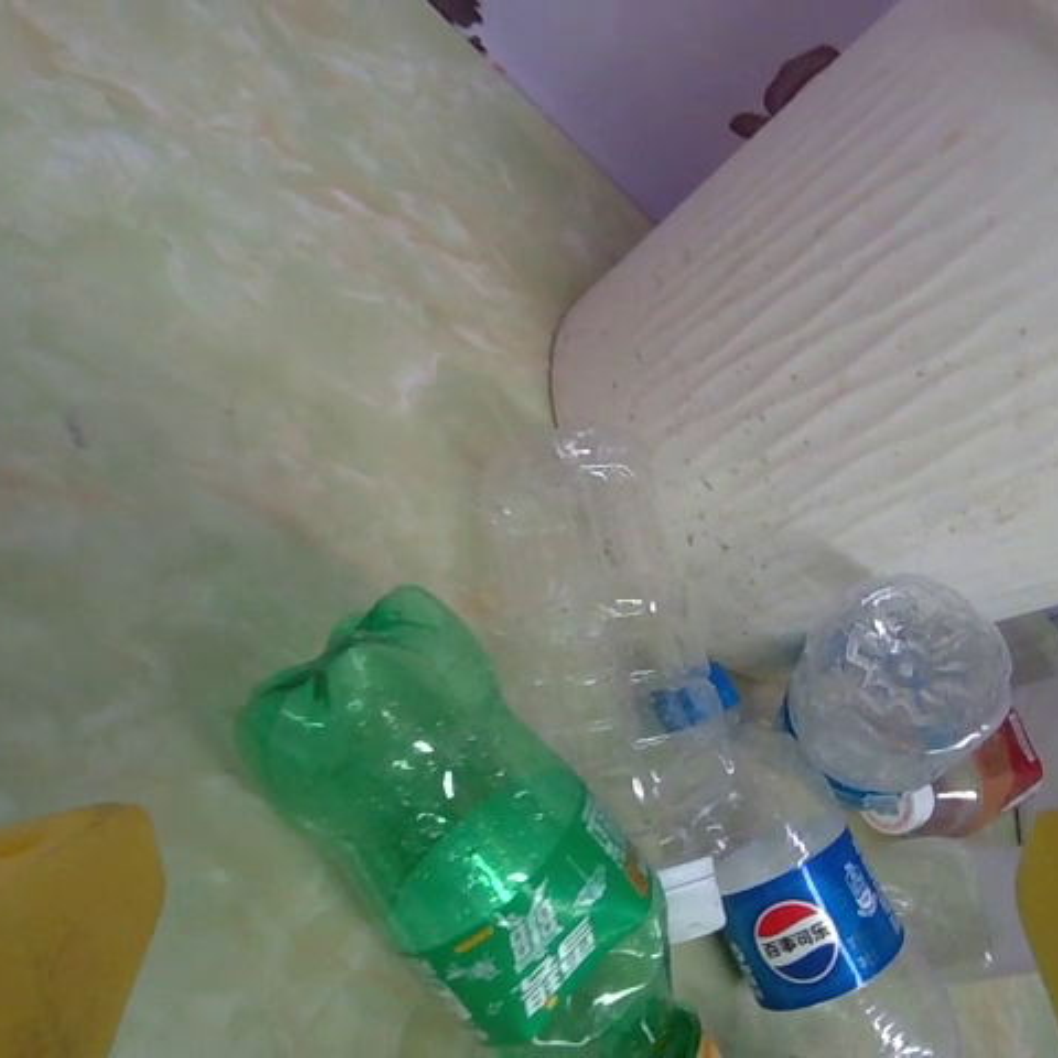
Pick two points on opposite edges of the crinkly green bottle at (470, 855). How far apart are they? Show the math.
Physical span ≈ 5.7 cm
Endpoints: (380, 924), (577, 774)
Span in the image = √((577 - 380)² + (924 - 774)²) = 248 px
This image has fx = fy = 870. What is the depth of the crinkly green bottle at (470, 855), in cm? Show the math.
Depth = focal length × physical span / span in the image = 870 × 5.7 / 248 = 20.0 cm
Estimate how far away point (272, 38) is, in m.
0.346
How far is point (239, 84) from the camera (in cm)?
32.1
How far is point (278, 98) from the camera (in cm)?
33.4
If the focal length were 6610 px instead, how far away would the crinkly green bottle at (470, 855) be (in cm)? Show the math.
Depth = focal length × physical span / span in the image = 6610 × 5.7 / 248 = 151.9 cm
